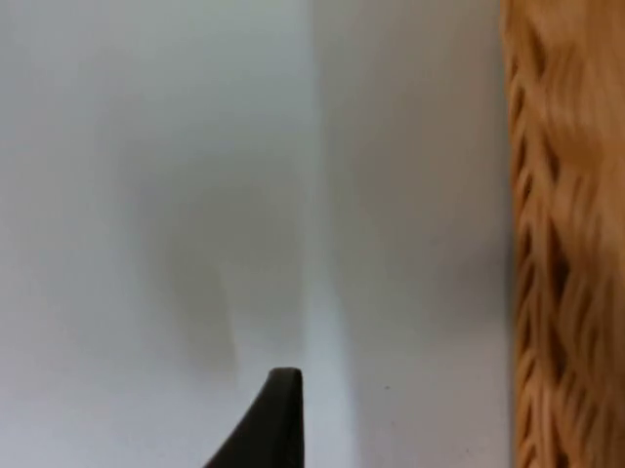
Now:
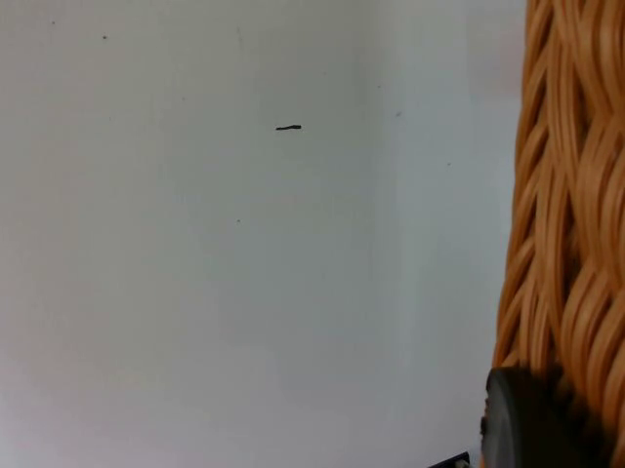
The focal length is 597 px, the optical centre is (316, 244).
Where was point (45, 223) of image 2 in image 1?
out of view
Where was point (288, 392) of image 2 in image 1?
out of view
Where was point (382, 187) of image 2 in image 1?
out of view
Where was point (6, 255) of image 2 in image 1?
out of view
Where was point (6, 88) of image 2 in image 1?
out of view
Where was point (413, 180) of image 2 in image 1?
out of view
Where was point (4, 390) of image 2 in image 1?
out of view
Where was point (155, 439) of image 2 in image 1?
out of view
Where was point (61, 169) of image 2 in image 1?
out of view
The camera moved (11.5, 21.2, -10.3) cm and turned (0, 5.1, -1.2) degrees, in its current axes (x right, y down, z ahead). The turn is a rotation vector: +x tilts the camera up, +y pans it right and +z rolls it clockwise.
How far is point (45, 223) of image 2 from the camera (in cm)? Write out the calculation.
Match in image 1: out of view, so can't triangulate
Estimated depth ≈ 28.0 cm
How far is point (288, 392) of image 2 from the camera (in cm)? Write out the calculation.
Match in image 1: out of view, so can't triangulate
Estimated depth ≈ 34.9 cm
